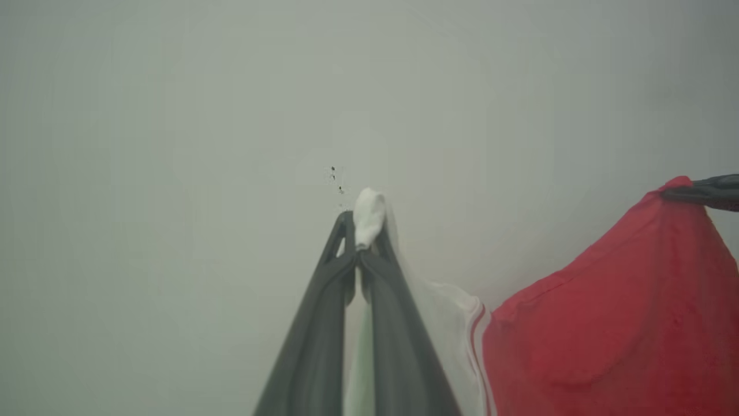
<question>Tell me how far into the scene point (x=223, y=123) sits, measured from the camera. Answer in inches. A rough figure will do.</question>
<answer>15 inches</answer>
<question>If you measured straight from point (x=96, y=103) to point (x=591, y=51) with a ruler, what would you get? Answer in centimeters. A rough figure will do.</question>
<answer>69 centimeters</answer>
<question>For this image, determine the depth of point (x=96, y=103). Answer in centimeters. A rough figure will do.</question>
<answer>37 centimeters</answer>
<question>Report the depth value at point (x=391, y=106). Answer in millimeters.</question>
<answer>396 millimeters</answer>
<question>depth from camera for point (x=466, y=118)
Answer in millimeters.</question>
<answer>402 millimeters</answer>
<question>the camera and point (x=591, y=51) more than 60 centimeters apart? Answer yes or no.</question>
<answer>no</answer>
